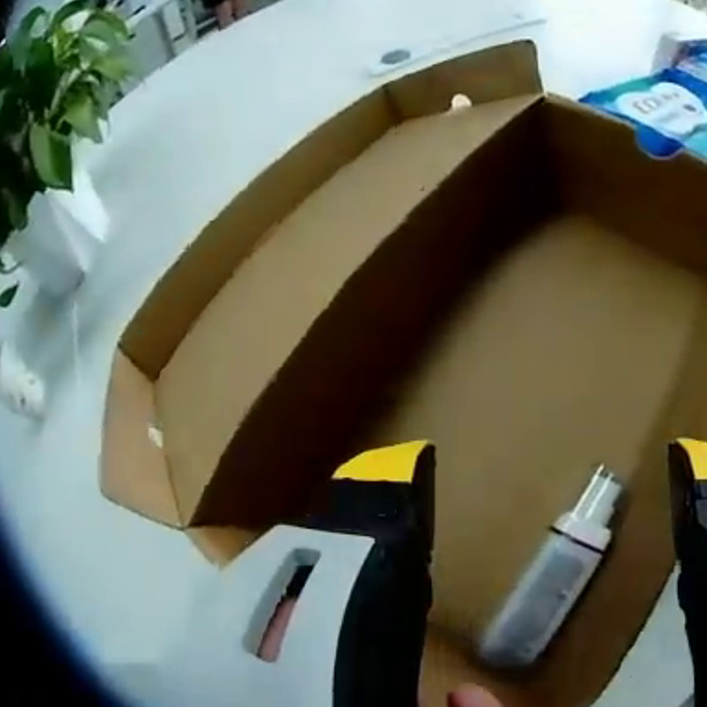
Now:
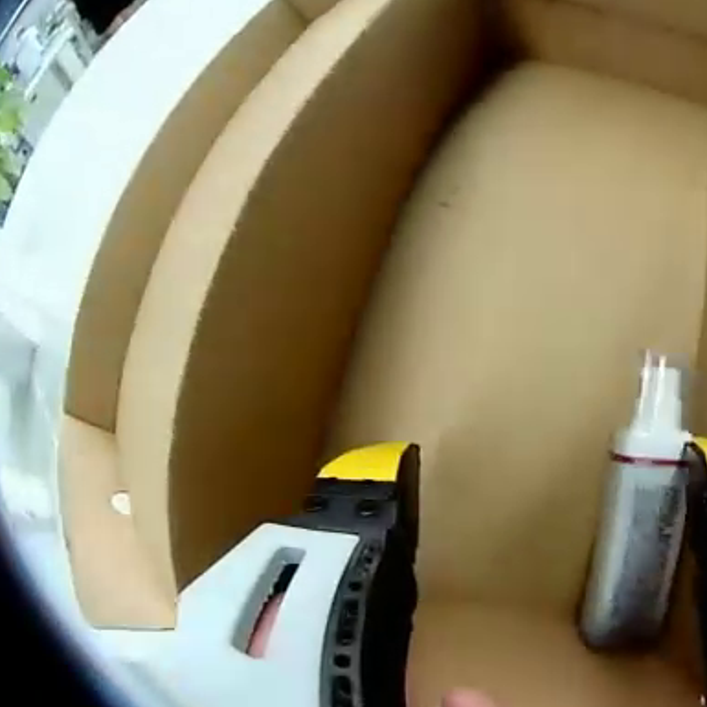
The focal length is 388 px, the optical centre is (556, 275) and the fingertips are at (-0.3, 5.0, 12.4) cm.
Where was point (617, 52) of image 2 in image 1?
[638, 220]
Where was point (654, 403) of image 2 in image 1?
[593, 501]
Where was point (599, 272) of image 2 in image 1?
[578, 400]
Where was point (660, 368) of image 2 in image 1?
[606, 479]
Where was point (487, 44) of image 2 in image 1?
[539, 190]
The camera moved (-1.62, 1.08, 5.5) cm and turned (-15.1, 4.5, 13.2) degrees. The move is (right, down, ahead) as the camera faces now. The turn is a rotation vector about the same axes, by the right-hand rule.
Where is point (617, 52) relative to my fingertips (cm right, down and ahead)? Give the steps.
Match in image 1: (638, 220)
Lens distortion: too large to triangulate
Depth: about 19.1 cm
Right of the camera: about 3.5 cm
Down from the camera: about -12.6 cm
From the fingertips = (right, down, depth) - fingertips = (3.5, -12.6, 19.1) - (-0.3, 5.0, 12.4) = (3.8, -17.6, 6.7) cm
Between the fingers? no
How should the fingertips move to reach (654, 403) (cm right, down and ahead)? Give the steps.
Match in image 1: (593, 501)
Lens distortion: too large to triangulate
Depth: about 13.0 cm
Right of the camera: about 3.5 cm
Down from the camera: about 4.5 cm
From the fingertips = (right, down, depth) - fingertips = (3.5, 4.5, 13.0) - (-0.3, 5.0, 12.4) = (3.8, -0.5, 0.6) cm
Between the fingers? maybe
